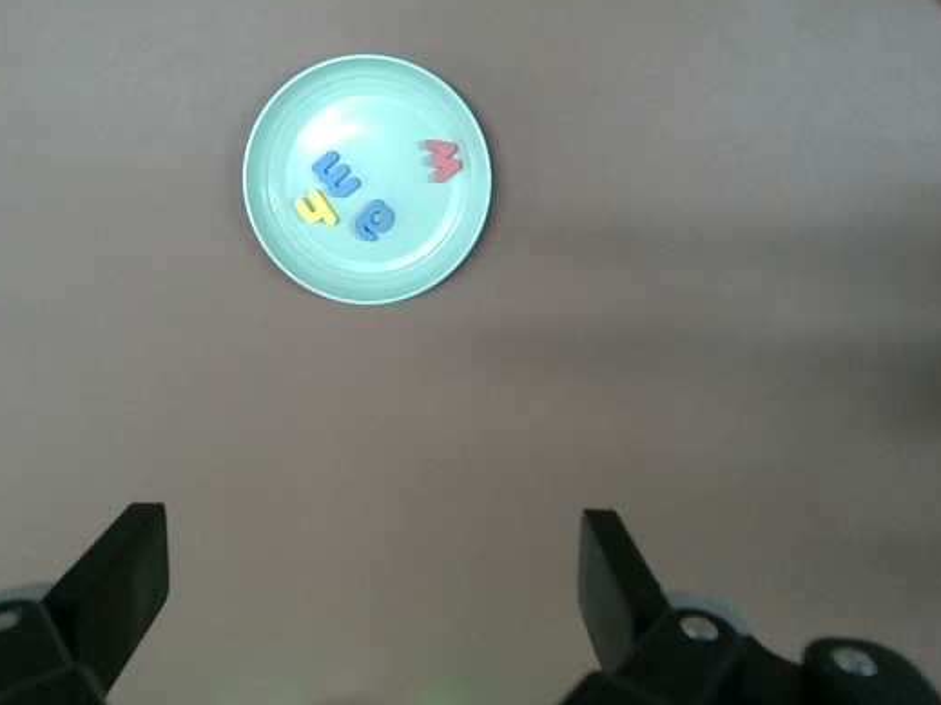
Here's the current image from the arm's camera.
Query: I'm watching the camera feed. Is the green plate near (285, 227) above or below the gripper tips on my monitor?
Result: above
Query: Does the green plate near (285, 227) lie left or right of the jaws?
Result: left
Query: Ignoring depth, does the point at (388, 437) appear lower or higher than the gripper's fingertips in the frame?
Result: higher
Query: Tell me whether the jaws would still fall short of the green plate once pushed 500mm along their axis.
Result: nope
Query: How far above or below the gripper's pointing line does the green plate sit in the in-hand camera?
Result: up 67mm
